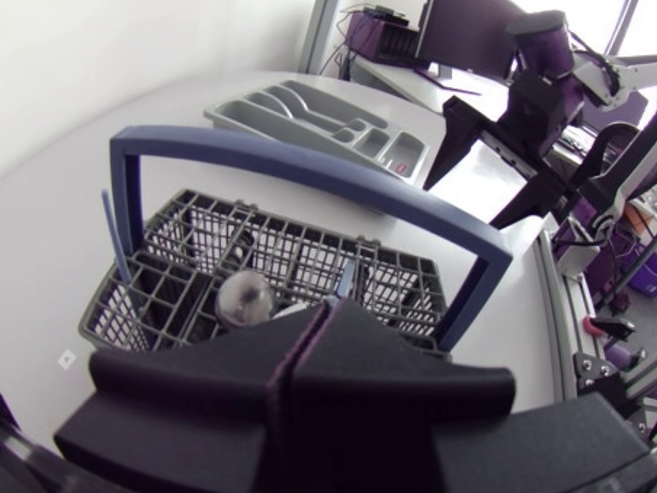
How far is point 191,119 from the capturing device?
568mm

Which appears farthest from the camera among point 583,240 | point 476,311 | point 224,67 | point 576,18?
point 576,18

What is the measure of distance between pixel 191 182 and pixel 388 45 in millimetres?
1186

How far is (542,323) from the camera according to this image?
397mm

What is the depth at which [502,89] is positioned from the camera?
178.5cm

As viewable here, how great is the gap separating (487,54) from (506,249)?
5.156 feet

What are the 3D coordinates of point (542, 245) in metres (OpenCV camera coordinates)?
(0.378, 0.004, 0.496)

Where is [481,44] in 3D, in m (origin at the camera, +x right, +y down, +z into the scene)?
(0.696, -0.918, 1.182)

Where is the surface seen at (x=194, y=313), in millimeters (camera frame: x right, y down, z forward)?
(-78, 40, 179)

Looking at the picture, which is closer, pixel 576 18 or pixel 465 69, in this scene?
pixel 465 69

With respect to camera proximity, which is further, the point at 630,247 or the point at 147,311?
the point at 630,247

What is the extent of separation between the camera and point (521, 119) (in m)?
0.24

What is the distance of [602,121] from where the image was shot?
4.329 feet

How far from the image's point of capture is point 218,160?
13.1 centimetres

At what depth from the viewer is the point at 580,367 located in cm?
29.4

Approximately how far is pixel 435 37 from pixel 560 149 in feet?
2.46

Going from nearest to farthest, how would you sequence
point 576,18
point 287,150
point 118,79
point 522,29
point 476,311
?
point 287,150 < point 476,311 < point 522,29 < point 118,79 < point 576,18

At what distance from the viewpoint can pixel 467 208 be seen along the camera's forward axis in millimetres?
563

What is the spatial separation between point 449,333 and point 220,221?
0.593 ft

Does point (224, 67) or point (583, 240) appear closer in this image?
point (583, 240)

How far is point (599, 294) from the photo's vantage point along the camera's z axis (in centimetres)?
168.8

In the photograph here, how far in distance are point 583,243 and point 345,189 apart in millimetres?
461

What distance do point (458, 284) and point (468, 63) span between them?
4.213ft
